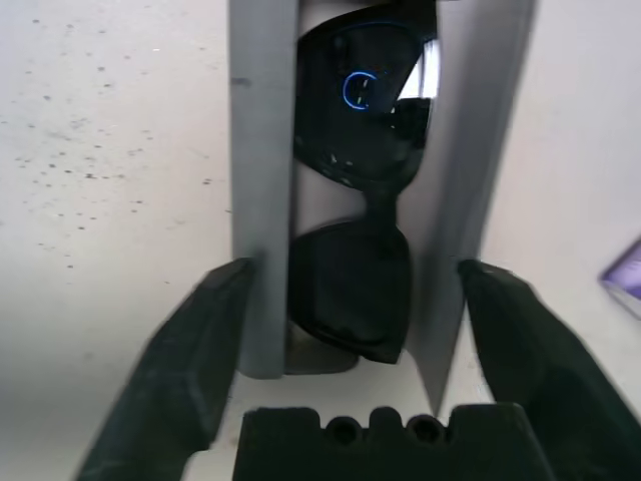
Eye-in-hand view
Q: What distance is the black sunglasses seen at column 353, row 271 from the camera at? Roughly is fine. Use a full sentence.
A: In camera coordinates, the black sunglasses seen at column 353, row 271 has a depth of 16 centimeters.
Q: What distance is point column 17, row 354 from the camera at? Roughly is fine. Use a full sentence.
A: In camera coordinates, point column 17, row 354 has a depth of 18 centimeters.
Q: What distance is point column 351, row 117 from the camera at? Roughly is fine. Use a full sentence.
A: In camera coordinates, point column 351, row 117 has a depth of 13 centimeters.
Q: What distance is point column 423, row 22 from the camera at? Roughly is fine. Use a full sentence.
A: In camera coordinates, point column 423, row 22 has a depth of 13 centimeters.
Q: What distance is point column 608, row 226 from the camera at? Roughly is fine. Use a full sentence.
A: In camera coordinates, point column 608, row 226 has a depth of 19 centimeters.
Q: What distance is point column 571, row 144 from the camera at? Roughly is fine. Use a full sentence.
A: In camera coordinates, point column 571, row 144 has a depth of 17 centimeters.
